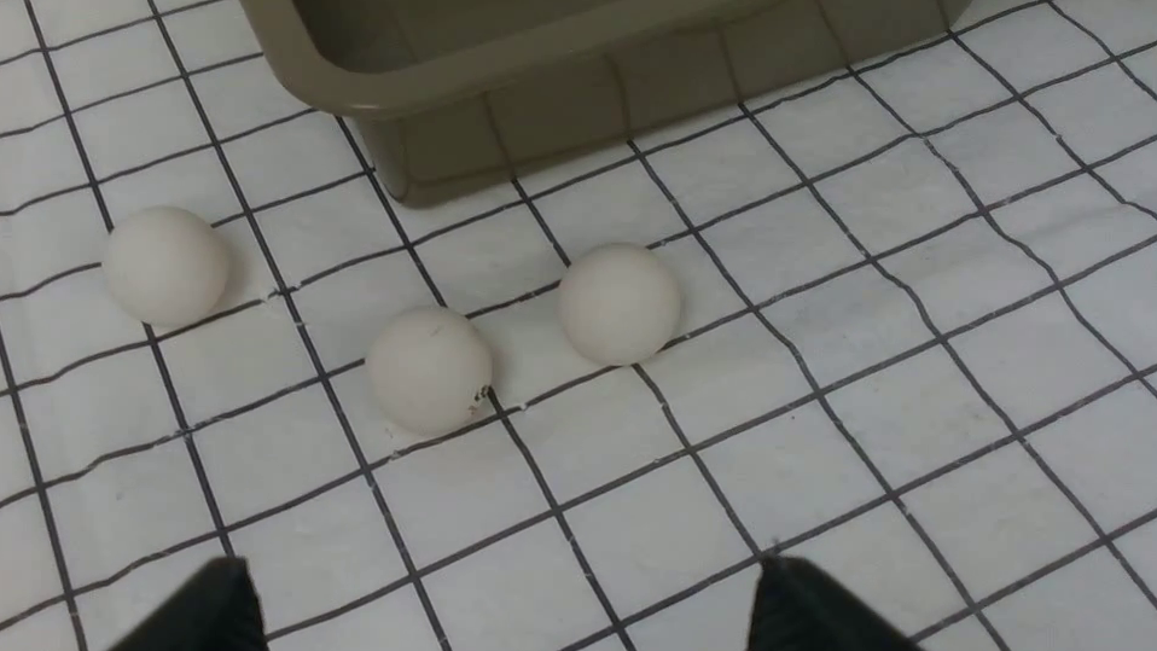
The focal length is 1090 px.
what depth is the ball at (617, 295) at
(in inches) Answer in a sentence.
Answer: The distance from the camera to the ball at (617, 295) is 13.6 in.
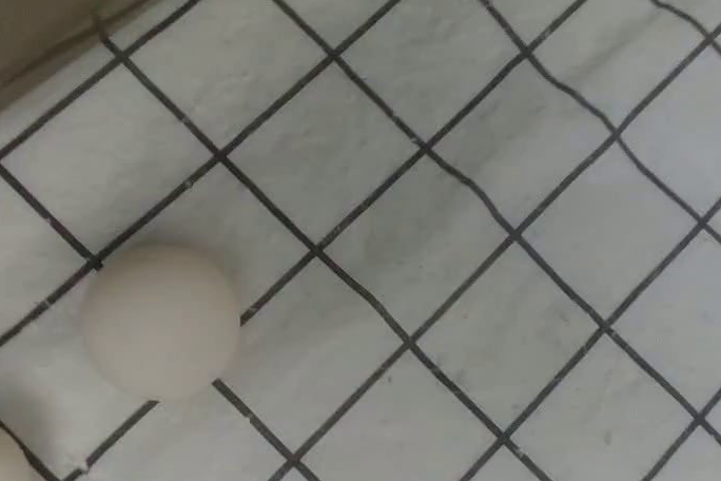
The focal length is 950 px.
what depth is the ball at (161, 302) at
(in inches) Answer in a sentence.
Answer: The distance from the camera to the ball at (161, 302) is 9.3 in.
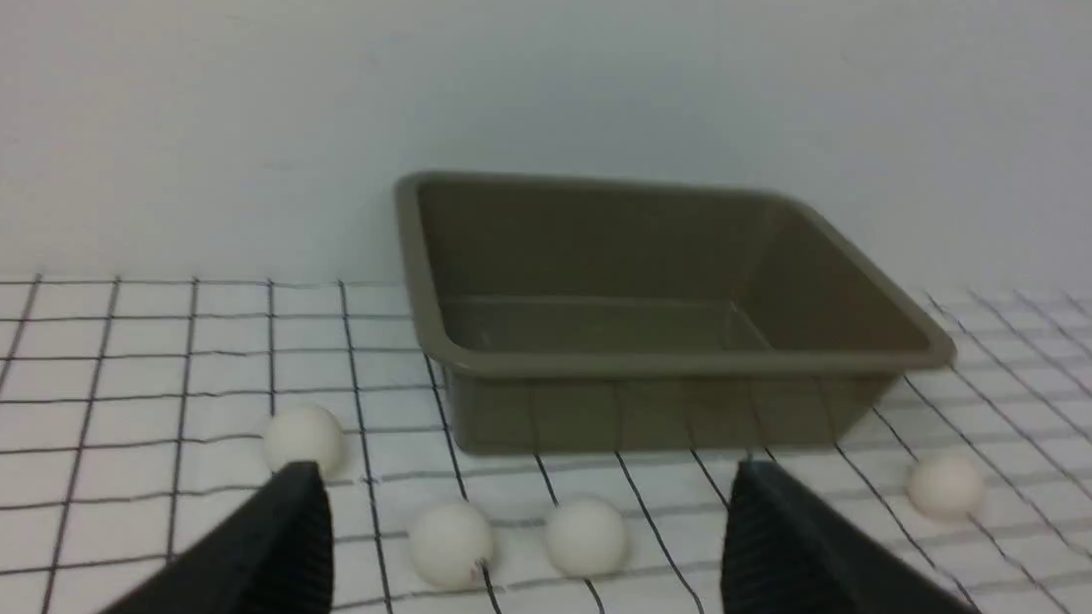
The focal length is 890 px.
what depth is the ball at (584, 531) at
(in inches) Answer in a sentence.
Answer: The distance from the camera to the ball at (584, 531) is 16.8 in.
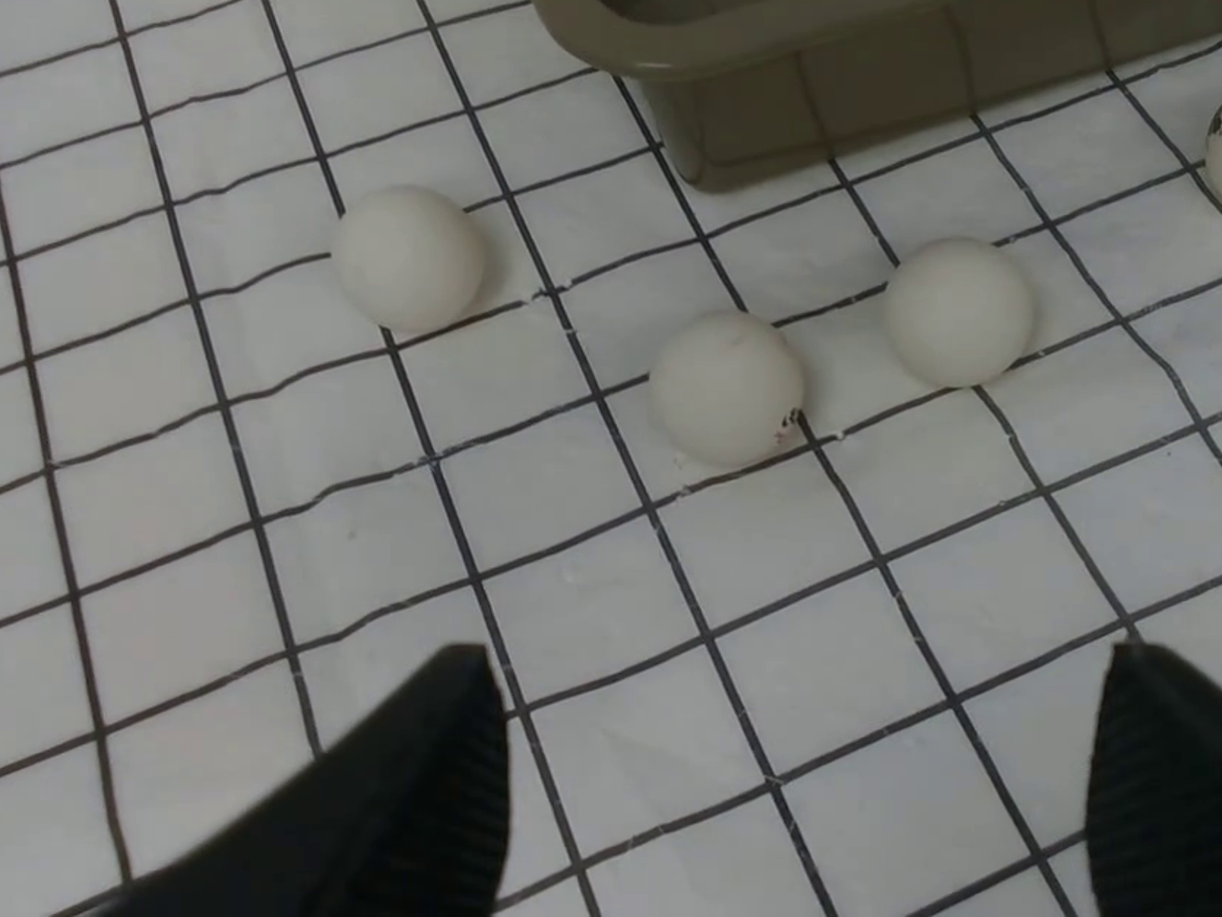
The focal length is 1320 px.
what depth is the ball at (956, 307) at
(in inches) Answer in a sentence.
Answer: The distance from the camera to the ball at (956, 307) is 13.6 in.
